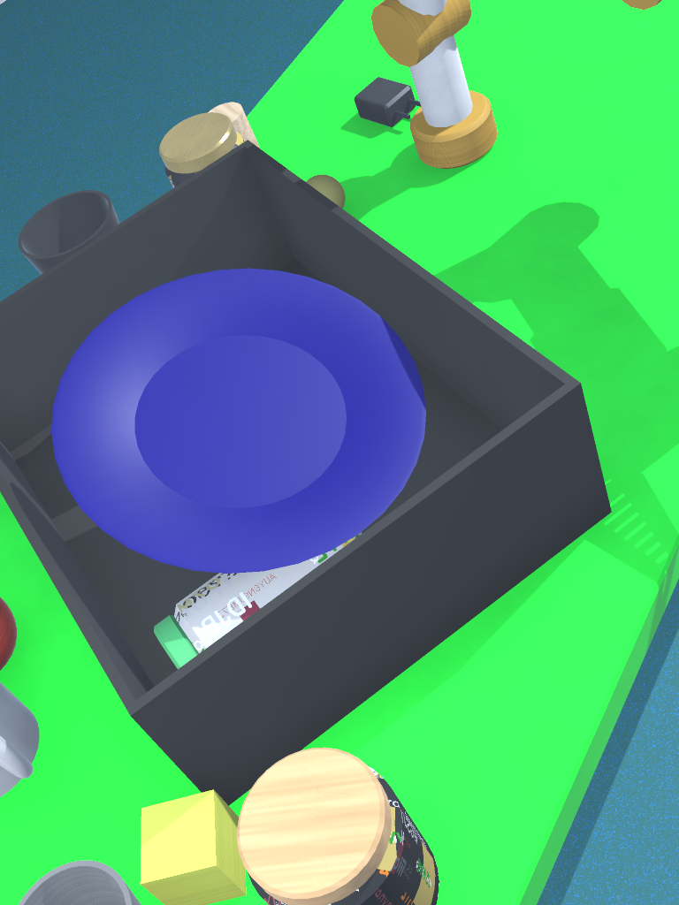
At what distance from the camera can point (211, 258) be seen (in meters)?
0.95

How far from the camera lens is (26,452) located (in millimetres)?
941

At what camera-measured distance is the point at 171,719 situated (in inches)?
24.15

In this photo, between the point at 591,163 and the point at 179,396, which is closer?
the point at 179,396

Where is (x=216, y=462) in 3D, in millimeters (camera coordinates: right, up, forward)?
(-76, -6, 718)

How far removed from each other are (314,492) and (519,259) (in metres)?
0.31

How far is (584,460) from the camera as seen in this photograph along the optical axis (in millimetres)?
685

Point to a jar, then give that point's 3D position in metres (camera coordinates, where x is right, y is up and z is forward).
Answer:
(332,836), at (-0.003, -0.179, 0.542)

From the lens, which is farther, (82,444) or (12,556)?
(12,556)

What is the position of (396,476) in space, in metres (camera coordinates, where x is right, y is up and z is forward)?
(0.034, -0.015, 0.702)

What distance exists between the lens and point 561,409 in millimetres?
648

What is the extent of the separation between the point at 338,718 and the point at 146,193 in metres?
1.95

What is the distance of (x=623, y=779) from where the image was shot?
1.33 m

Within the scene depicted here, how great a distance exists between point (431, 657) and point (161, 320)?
28.2 cm

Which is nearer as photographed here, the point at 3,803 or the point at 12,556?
the point at 3,803

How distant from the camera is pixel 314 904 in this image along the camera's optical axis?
1.753ft

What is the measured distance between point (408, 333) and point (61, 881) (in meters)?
0.44

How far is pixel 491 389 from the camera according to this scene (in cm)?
76.3

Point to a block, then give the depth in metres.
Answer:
(191, 851), 0.621 metres
